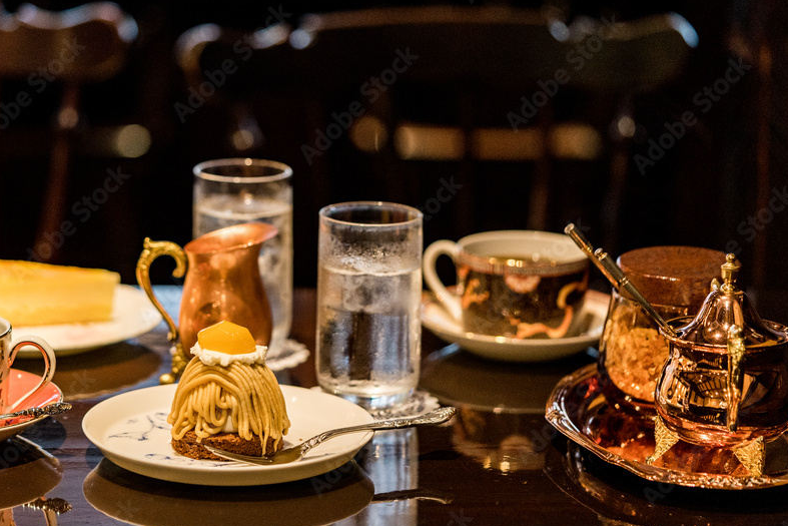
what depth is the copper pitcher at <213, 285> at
114.0 cm
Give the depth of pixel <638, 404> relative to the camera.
104.9 cm
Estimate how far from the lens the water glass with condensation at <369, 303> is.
109.8 cm
